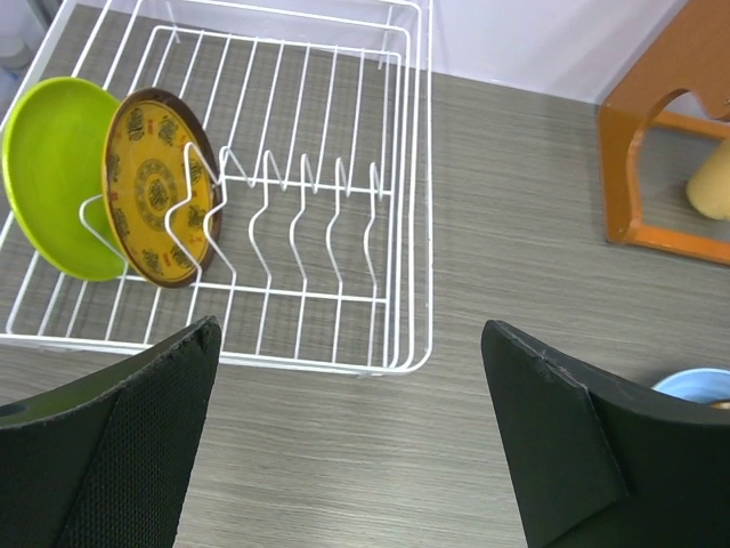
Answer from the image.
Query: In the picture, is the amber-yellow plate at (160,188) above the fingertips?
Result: yes
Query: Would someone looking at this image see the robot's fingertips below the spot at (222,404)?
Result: no
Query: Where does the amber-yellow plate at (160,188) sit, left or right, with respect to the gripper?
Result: left
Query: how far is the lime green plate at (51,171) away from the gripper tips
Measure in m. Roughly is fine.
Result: approximately 0.29 m
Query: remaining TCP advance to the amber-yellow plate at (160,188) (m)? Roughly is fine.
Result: approximately 0.20 m
